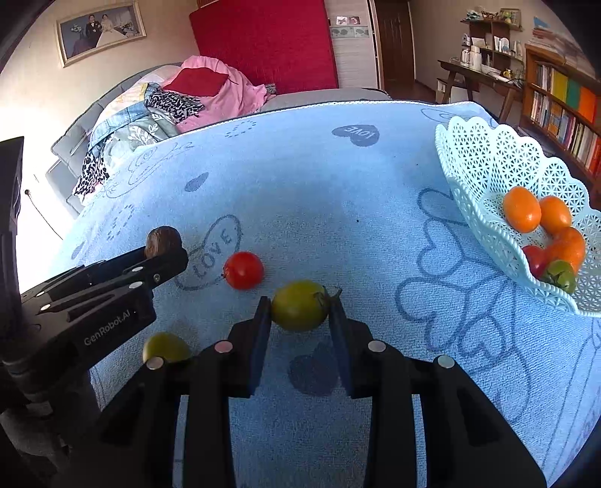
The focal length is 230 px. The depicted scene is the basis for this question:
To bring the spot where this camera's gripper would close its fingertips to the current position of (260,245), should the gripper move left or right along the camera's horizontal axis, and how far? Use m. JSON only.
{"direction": "left", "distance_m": 0.031}

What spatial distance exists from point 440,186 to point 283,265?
0.164 m

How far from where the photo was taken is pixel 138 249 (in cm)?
15.6

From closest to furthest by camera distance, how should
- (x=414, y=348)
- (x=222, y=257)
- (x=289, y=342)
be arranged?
(x=414, y=348)
(x=289, y=342)
(x=222, y=257)

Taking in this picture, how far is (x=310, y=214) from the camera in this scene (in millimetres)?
194

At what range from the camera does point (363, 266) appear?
0.504ft

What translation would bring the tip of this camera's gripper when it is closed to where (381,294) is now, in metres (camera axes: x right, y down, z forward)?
(0.052, -0.005, 0.009)

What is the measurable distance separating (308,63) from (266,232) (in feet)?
9.756

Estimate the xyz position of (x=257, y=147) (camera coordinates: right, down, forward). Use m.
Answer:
(-0.055, -0.135, 0.293)

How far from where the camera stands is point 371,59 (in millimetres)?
2220

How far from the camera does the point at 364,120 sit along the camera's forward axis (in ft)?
0.982

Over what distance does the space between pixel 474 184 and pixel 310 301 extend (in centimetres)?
18.9

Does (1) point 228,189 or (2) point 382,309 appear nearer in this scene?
(2) point 382,309

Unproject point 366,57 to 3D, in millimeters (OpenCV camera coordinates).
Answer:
(910, -2513, 2209)

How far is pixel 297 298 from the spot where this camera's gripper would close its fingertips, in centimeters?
2.2

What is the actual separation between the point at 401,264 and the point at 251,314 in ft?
0.354

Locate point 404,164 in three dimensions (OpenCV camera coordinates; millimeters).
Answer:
(111, -85, 212)

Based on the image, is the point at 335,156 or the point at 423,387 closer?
the point at 423,387

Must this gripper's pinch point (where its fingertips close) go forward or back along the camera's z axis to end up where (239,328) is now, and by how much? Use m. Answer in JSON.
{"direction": "back", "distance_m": 0.038}

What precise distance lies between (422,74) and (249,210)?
5023 millimetres

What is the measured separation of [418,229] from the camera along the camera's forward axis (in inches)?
6.34

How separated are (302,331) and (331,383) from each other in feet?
0.121

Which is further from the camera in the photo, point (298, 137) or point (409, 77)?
point (409, 77)

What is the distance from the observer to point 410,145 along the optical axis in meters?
0.232

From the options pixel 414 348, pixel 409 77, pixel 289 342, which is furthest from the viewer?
pixel 409 77

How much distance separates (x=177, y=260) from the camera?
0.483ft

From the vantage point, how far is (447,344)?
0.347ft
